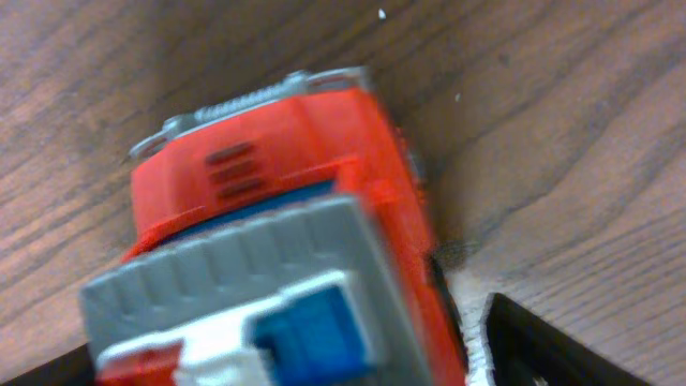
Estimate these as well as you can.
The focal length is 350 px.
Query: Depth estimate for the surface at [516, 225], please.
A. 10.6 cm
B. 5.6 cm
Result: A. 10.6 cm
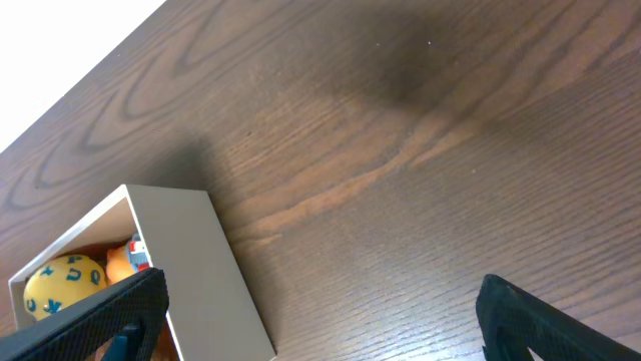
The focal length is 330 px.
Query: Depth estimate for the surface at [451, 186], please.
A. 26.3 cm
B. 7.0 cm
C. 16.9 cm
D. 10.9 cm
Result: A. 26.3 cm
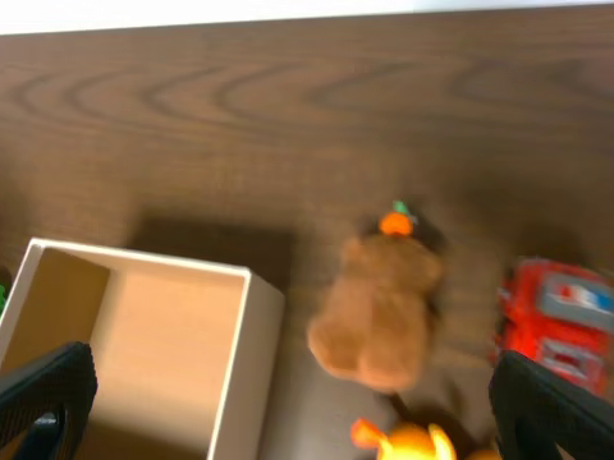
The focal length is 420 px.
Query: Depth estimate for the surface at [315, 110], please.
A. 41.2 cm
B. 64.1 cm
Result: A. 41.2 cm
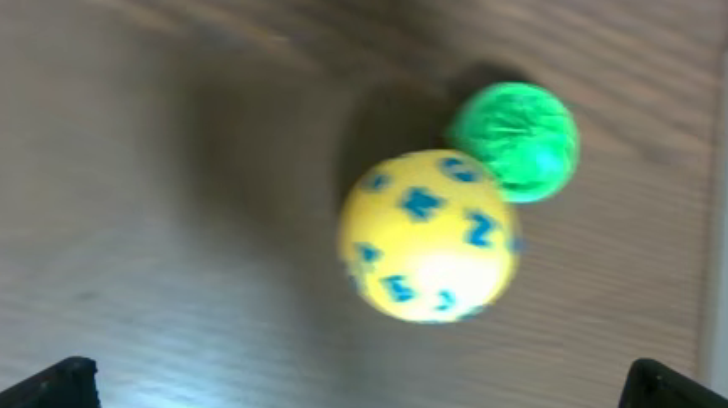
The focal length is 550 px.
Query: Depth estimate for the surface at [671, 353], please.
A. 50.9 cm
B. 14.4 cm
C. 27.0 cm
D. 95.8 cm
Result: C. 27.0 cm
